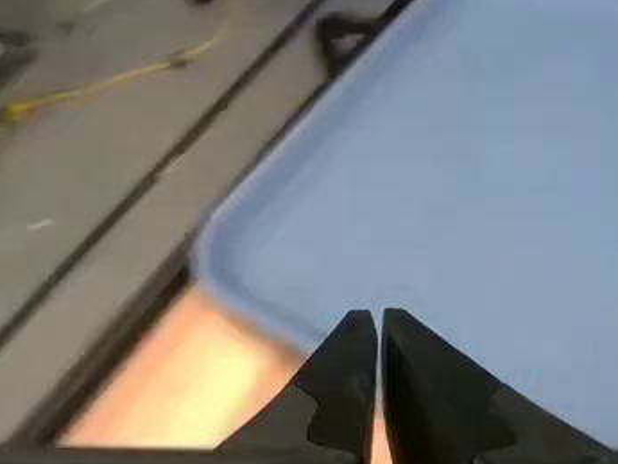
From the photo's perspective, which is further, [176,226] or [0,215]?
[0,215]

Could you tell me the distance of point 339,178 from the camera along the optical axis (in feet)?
1.55

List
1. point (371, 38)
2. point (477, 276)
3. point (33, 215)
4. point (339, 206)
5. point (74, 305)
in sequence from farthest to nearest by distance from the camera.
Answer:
point (33, 215) > point (74, 305) > point (371, 38) > point (339, 206) > point (477, 276)

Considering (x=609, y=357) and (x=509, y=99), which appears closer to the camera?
(x=609, y=357)

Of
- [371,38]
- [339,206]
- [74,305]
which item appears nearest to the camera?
[339,206]

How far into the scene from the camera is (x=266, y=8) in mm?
2687

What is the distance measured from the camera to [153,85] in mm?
2516

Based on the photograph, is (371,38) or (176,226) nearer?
(371,38)

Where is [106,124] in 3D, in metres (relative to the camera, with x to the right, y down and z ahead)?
(-0.837, -0.444, 2.416)

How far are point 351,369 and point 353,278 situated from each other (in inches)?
12.87

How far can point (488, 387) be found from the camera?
2.90 inches

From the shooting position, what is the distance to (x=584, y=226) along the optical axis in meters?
0.38

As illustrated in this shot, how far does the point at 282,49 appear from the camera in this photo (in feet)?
7.59

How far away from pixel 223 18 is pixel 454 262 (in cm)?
261.9

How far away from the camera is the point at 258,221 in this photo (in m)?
0.47

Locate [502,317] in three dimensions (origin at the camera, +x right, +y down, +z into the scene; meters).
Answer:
(0.118, 0.053, 0.351)

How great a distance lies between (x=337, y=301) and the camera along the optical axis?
396 mm

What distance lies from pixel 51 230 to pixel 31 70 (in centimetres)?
130.4

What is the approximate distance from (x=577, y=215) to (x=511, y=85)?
15.0cm

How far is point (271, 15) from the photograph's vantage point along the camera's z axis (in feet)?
8.58

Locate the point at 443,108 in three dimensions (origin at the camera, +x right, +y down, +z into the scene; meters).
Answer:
(0.114, -0.104, 0.489)

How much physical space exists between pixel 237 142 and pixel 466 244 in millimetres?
1600

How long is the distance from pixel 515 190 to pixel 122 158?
2.01 m
